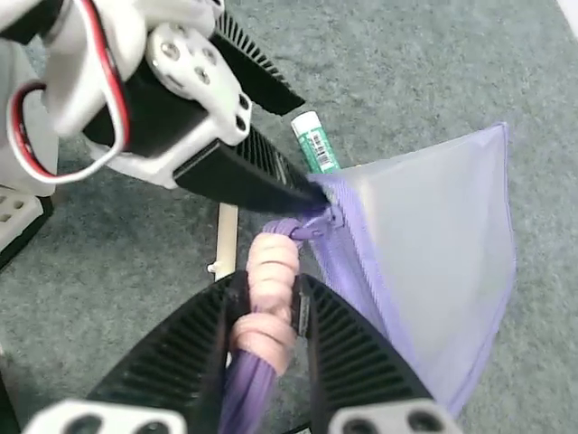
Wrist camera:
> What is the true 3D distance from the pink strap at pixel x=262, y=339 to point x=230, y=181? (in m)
Approximately 0.050m.
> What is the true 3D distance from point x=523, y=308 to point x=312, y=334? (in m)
Approximately 0.288m.
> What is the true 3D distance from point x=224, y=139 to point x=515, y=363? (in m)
Approximately 0.303m.
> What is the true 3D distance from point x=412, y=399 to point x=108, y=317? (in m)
Approximately 0.208m.
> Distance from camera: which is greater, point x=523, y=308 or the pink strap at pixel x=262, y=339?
It would be point x=523, y=308.
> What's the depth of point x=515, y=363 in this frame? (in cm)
It's roughly 31.4cm from the lens.
